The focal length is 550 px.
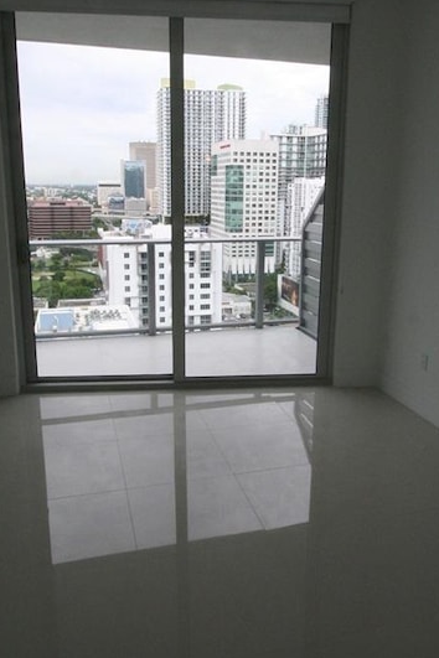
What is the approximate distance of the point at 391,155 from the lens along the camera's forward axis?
3679 millimetres

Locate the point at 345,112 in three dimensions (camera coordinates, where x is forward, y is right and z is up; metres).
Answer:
(3.60, 0.85, 1.46)

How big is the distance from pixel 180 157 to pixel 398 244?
1596 mm

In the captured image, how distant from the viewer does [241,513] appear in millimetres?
2432

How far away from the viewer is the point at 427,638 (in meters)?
1.76

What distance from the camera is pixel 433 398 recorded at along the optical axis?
11.1 ft

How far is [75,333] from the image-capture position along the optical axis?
16.7 ft

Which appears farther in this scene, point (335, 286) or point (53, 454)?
point (335, 286)

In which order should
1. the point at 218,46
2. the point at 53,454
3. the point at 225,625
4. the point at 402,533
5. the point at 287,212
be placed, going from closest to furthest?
the point at 225,625
the point at 402,533
the point at 53,454
the point at 218,46
the point at 287,212

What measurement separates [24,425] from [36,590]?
1501mm

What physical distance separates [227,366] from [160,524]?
2.15 m

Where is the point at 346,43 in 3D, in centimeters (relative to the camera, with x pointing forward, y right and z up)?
(352, 84, 188)

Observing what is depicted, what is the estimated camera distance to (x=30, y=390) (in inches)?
153

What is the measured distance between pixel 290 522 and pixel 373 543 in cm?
35

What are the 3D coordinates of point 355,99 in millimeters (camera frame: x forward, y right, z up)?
(3553, 902, 1524)

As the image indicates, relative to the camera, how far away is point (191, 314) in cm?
439

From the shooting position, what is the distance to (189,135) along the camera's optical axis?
3.61 meters

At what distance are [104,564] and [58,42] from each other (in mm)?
3129

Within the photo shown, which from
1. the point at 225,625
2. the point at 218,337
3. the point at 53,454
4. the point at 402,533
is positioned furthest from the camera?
the point at 218,337

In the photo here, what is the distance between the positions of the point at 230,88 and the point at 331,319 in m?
1.75

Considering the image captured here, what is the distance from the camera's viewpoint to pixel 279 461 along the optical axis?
2.90 metres

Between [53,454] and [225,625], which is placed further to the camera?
[53,454]
